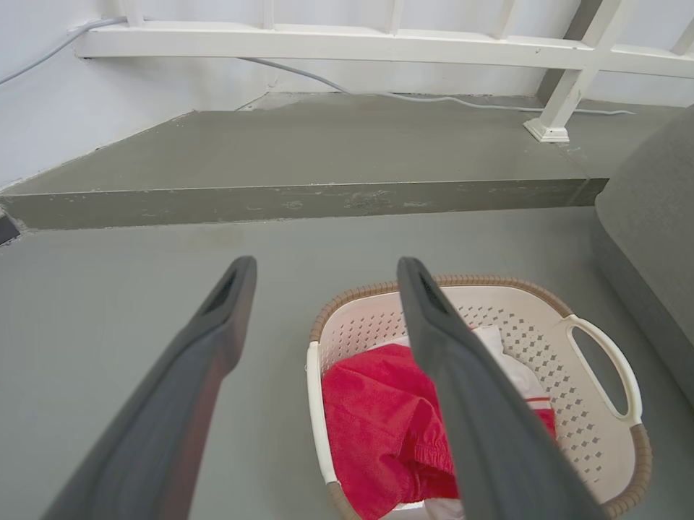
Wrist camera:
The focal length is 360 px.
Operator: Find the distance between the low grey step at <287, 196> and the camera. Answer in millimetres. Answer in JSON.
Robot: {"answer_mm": 578}
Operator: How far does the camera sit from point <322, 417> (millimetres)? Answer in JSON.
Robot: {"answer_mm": 280}
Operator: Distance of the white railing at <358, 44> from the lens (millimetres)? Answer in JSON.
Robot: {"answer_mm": 538}
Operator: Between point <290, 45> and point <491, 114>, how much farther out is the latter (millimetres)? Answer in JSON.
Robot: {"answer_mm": 294}
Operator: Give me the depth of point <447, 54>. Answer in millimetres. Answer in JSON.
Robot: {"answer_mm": 581}
